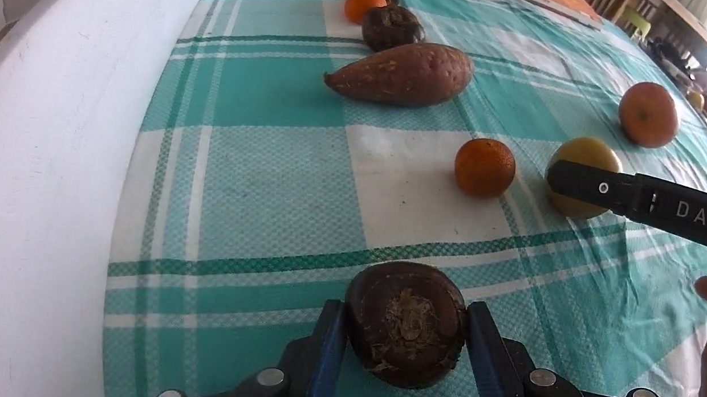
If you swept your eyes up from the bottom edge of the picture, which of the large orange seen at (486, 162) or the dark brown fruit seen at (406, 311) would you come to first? the dark brown fruit
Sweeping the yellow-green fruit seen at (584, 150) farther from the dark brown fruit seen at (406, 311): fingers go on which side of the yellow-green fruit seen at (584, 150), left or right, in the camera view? left
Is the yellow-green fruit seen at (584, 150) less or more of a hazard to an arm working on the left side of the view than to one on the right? less
